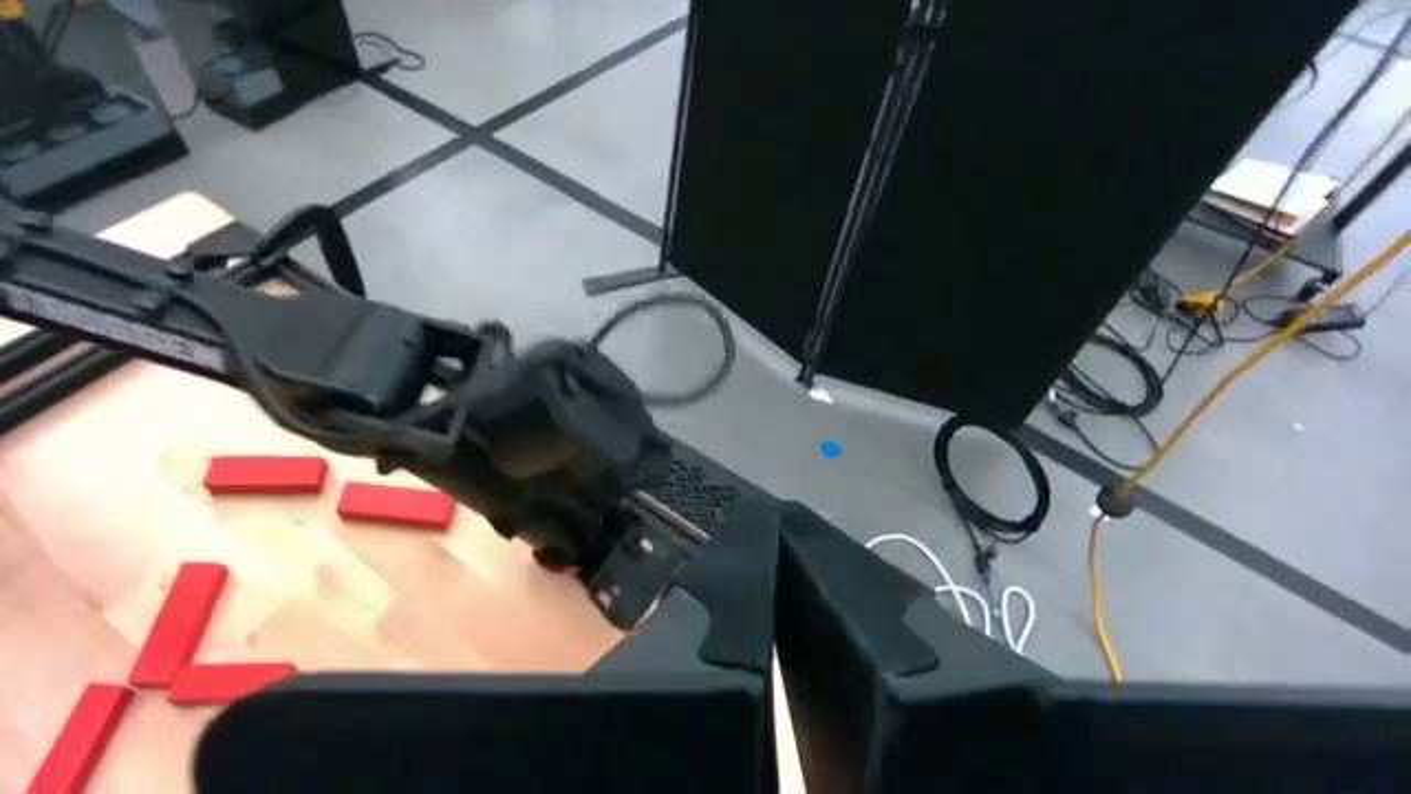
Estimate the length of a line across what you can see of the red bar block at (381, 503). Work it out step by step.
Actual span ≈ 9.5 cm
Edge pixels: (341, 499), (452, 512)
Apparent span = √((452 - 341)² + (512 - 499)²) = 112 px
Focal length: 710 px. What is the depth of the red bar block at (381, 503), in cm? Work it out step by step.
Distance = focal length · actual span / apparent span = 710 · 9.5 / 112 = 60.2 cm
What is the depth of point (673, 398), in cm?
179.6
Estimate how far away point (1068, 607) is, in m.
1.571
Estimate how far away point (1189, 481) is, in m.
1.835
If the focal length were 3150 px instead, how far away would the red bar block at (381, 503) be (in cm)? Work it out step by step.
Distance = focal length · actual span / apparent span = 3150 · 9.5 / 112 = 267.2 cm
